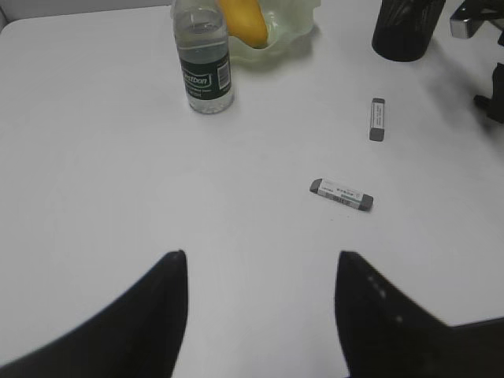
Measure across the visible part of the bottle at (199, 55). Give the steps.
Physical size ≈ 5.5 cm
Endpoints: (179, 58), (228, 52)
Apparent size = √((228 - 179)² + (58 - 52)²) = 49 px
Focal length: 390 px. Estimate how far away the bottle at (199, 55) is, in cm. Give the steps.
Depth = focal length × physical size / apparent size = 390 × 5.5 / 49 = 43.8 cm
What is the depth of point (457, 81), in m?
0.521
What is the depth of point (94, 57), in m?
0.570
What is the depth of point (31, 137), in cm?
47.1
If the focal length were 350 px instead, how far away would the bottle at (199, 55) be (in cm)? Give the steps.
Depth = focal length × physical size / apparent size = 350 × 5.5 / 49 = 39.3 cm
